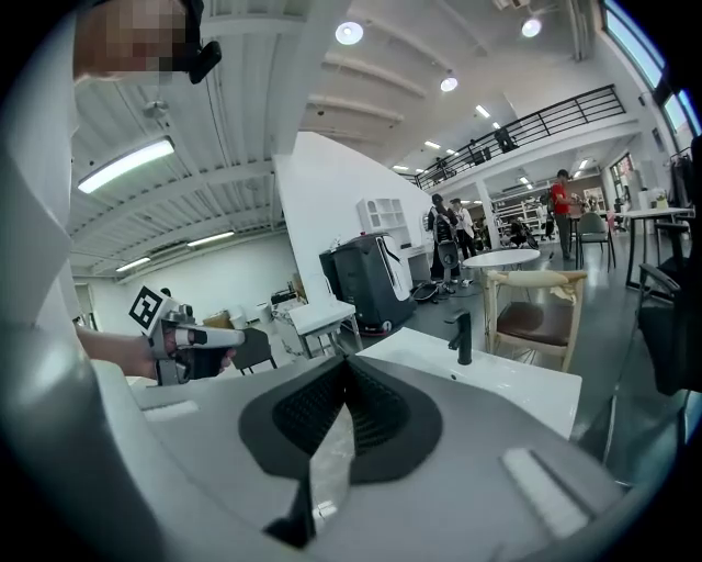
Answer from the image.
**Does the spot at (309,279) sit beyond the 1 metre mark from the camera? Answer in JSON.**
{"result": true}

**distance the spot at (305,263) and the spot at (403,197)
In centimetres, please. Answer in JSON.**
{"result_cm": 311.2}

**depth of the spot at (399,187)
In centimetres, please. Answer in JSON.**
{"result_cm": 373.7}

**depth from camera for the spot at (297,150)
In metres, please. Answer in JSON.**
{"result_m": 2.608}

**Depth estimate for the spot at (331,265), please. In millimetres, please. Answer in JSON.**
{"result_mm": 2200}

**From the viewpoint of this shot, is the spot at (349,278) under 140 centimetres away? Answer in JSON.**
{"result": false}

